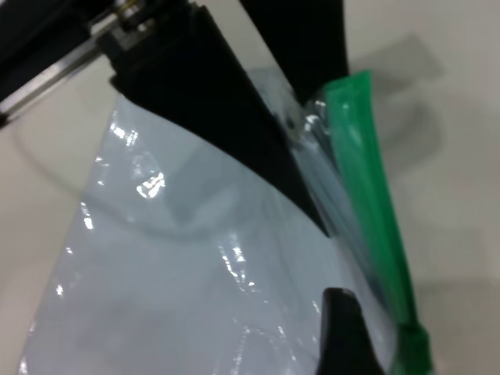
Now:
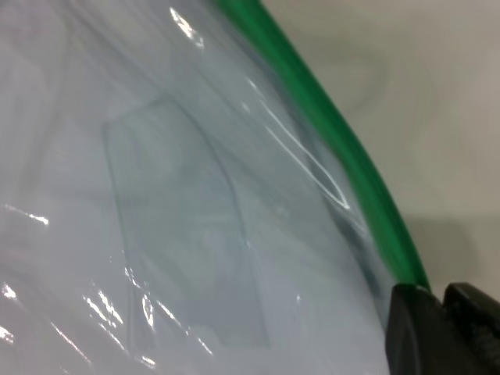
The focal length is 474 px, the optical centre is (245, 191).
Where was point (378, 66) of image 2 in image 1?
out of view
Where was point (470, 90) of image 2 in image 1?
out of view
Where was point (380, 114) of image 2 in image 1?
out of view
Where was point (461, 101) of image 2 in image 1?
out of view
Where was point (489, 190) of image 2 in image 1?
out of view
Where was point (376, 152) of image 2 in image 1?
out of view
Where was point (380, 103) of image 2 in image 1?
out of view
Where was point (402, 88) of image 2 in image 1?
out of view
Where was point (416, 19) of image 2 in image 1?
out of view
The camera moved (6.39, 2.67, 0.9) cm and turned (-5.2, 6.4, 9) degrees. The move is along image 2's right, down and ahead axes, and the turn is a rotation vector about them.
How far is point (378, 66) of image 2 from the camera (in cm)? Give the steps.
Same point in image 1: out of view, so can't triangulate
Estimated depth ≈ 21.0 cm
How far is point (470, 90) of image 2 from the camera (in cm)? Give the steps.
Same point in image 1: out of view, so can't triangulate
Estimated depth ≈ 20.1 cm
